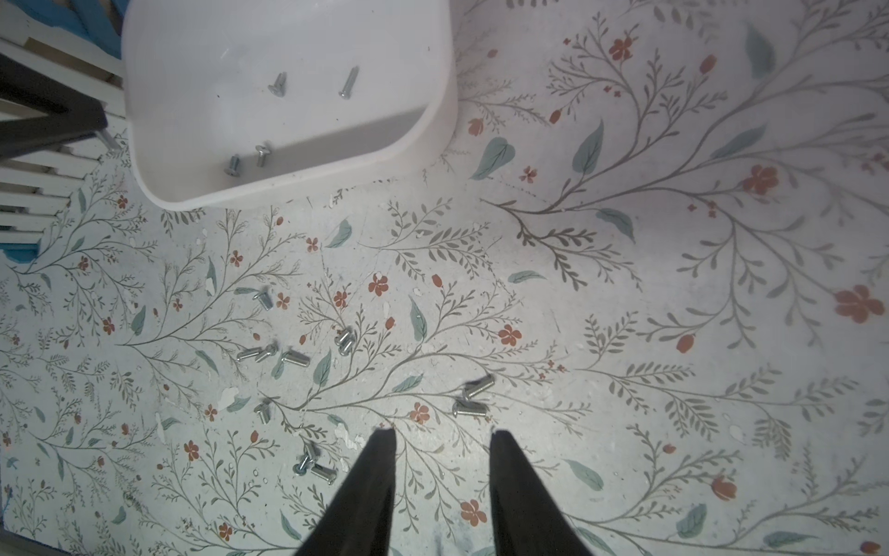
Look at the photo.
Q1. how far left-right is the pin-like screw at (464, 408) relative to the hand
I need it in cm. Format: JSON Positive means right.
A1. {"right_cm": 1.6}

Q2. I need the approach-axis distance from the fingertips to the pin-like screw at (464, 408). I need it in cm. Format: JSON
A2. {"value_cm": 9.6}

